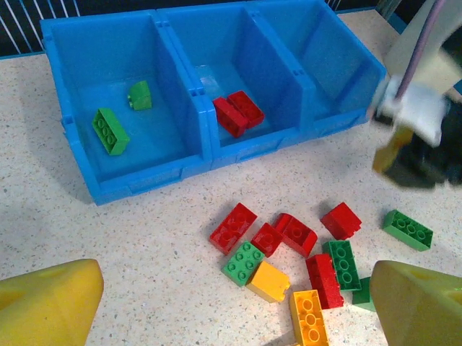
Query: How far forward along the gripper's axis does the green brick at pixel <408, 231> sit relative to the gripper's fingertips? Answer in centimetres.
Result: 26.3 centimetres
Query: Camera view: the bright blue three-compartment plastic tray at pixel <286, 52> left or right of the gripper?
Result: Right
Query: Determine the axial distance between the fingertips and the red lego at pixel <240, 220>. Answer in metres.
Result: 0.240 metres
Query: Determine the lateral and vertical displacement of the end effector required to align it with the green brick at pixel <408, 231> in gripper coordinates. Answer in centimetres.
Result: 25.5 centimetres right, then 19.0 centimetres down
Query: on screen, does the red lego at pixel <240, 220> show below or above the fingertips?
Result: Above
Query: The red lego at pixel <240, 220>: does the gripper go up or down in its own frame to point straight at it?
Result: Down
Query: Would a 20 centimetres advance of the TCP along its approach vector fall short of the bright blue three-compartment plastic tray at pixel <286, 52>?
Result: Yes
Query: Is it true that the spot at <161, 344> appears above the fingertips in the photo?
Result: No
